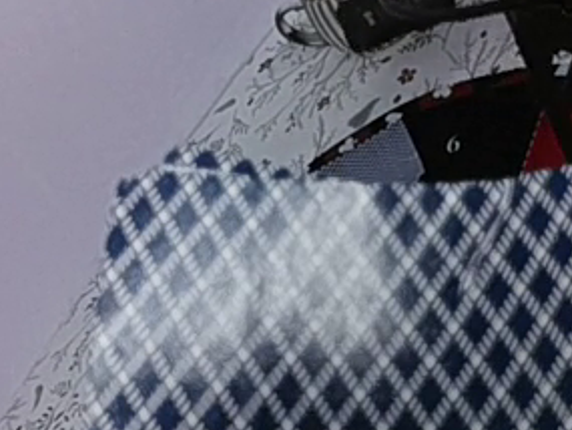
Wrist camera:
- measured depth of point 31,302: 0.626 m
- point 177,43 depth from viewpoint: 0.656 m
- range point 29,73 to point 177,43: 0.153 m
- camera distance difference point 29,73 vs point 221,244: 0.513 m
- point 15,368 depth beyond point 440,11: 0.344 m
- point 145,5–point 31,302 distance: 0.303 m
